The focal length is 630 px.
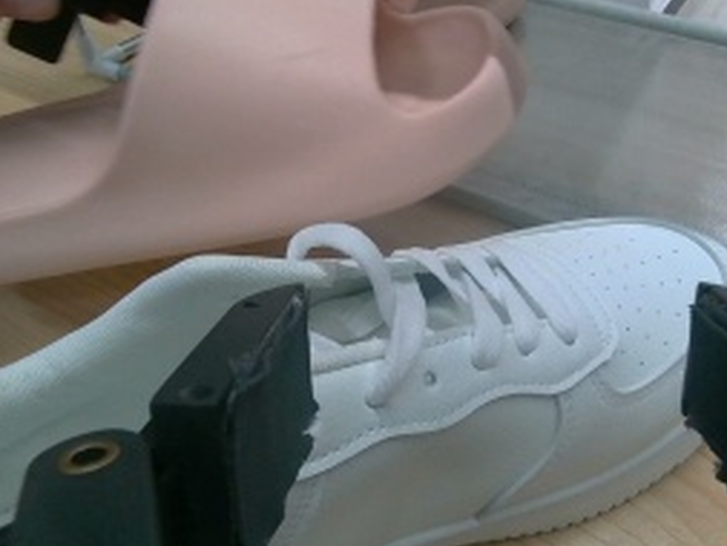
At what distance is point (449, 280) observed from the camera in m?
0.17

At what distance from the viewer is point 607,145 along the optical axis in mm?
341

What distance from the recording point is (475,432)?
0.15 meters

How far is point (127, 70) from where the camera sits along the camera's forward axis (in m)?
0.44

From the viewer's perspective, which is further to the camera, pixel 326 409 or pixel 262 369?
pixel 326 409

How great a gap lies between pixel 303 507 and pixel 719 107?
0.36 meters

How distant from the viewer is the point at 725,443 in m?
0.08

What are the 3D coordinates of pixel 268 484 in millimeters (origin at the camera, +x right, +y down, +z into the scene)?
(-12, 26, 79)

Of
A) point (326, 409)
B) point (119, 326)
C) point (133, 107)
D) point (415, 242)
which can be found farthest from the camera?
point (415, 242)

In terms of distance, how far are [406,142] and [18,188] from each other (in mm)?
141

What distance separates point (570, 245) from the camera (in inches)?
8.02

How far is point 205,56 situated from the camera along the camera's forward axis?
0.21 meters

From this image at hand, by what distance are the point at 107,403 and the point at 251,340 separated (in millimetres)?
113

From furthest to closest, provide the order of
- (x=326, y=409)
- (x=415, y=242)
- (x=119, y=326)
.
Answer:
(x=415, y=242) > (x=119, y=326) > (x=326, y=409)

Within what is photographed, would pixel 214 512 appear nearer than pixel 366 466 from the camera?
Yes

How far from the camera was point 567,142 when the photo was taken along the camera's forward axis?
347 mm

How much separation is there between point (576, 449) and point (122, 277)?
0.734 feet

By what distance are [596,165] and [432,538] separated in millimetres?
231

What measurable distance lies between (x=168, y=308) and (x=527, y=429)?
9.5 centimetres

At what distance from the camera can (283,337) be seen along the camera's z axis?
0.09m

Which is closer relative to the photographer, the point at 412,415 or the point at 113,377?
the point at 412,415

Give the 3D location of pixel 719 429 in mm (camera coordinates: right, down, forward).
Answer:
(51, 23, 84)

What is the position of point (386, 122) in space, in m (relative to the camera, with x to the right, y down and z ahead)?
(0.009, -0.053, 0.222)
